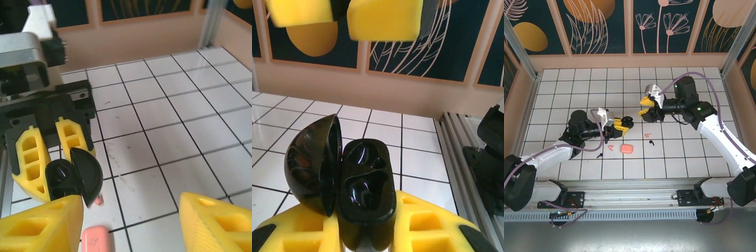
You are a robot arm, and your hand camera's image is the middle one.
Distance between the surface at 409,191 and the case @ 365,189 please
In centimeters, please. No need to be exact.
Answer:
35 cm
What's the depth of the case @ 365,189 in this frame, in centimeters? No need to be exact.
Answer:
7 cm
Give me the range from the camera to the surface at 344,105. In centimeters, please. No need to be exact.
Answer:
70 cm
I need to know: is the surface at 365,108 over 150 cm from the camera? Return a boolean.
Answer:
false
